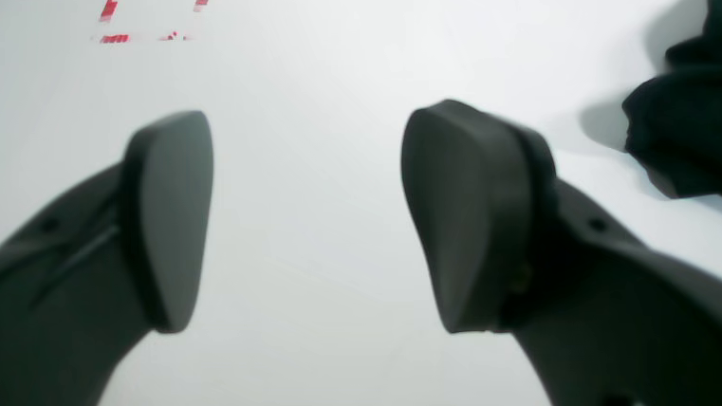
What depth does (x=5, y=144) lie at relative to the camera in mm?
318

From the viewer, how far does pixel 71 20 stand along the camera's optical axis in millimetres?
375

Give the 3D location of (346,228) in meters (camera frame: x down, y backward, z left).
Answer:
(0.013, -0.265, 0.008)

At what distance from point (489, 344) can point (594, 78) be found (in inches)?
6.60

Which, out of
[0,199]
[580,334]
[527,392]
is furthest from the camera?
[0,199]

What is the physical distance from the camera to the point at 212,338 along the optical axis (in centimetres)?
24.5

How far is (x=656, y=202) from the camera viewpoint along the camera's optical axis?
0.253 m

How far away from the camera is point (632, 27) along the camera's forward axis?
312 mm

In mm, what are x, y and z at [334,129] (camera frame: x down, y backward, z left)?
(-43, -299, 16)

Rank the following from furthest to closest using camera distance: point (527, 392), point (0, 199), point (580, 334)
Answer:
1. point (0, 199)
2. point (527, 392)
3. point (580, 334)

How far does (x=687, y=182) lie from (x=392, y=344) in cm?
16.0

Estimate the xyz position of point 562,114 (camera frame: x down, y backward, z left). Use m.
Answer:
(-0.049, -0.287, -0.110)

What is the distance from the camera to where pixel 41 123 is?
0.324 meters

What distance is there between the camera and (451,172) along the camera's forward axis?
9.6 centimetres

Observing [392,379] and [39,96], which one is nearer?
[392,379]

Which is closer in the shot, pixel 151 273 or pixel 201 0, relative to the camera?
pixel 151 273

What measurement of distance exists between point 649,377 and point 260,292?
0.204 m

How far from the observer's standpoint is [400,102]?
305 mm

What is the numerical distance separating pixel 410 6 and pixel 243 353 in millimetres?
247

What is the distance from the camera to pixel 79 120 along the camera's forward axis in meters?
0.322

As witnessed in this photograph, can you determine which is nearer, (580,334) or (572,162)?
(580,334)

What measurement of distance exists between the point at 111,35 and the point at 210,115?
0.122 meters

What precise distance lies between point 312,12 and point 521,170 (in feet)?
0.999
